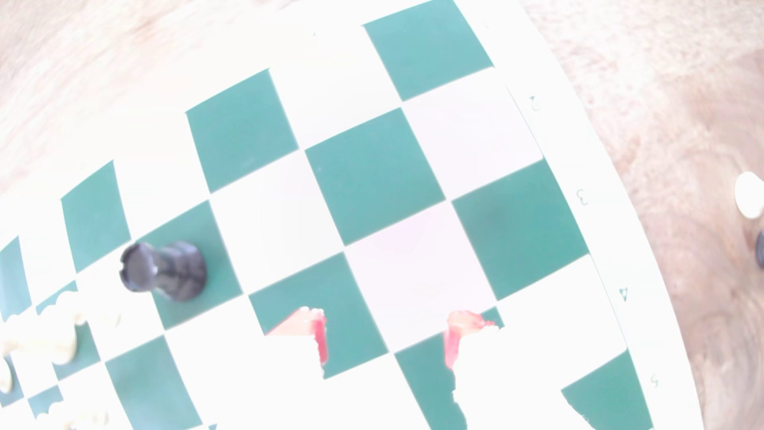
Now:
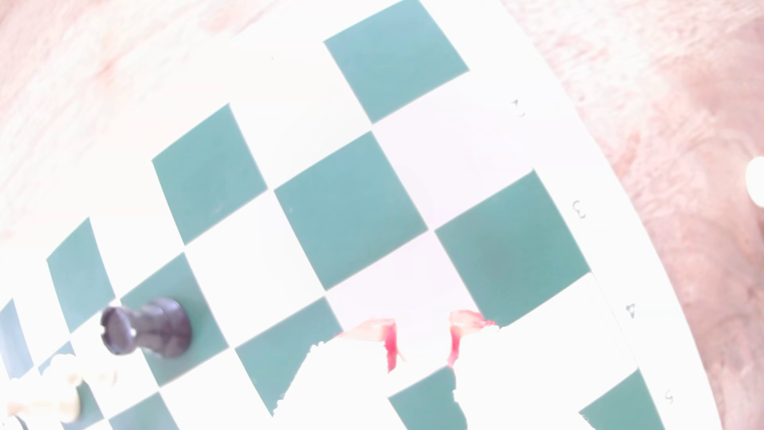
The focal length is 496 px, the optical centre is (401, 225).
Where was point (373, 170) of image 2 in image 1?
[399, 142]
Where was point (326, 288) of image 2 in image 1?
[345, 244]
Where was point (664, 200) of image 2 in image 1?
[658, 198]
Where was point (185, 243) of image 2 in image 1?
[211, 191]
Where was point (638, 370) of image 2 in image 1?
[627, 351]
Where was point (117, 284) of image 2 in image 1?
[134, 227]
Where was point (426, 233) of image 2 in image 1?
[443, 203]
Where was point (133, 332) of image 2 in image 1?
[155, 270]
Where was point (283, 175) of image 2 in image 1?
[315, 138]
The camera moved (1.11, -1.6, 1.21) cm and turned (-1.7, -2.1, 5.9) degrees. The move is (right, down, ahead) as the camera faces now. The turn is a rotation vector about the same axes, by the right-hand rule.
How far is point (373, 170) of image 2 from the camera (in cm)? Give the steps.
Match in image 1: (399, 142)
Lens distortion: small
With the camera's turn undone = (399, 142) rotated by (1.7, 2.1, -5.9) degrees = (408, 127)
Disparity in y = 127 − 170 = -43 px
Pixels from centre = 127 − 225 = -98 px
Depth = (focal length × move down − pixels from centre × move ahead) ÷ disparity = (496 × (-1.6) − (-98) × 1.21) ÷ (-43) = (-793.6 − (-118.58)) ÷ (-43) = -675.02 ÷ (-43) = 15.7 cm
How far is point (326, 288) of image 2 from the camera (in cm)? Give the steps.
Match in image 1: (345, 244)
Lens distortion: small
With the camera's turn undone = (345, 244) rotated by (1.7, 2.1, -5.9) degrees = (365, 234)
Disparity in y = 234 − 288 = -54 px
Pixels from centre = 234 − 225 = 9 px
Depth = (focal length × move down − pixels from centre × move ahead) ÷ disparity = (496 × (-1.6) − 9 × 1.21) ÷ (-54) = (-793.6 − 10.89) ÷ (-54) = -804.49 ÷ (-54) = 14.9 cm
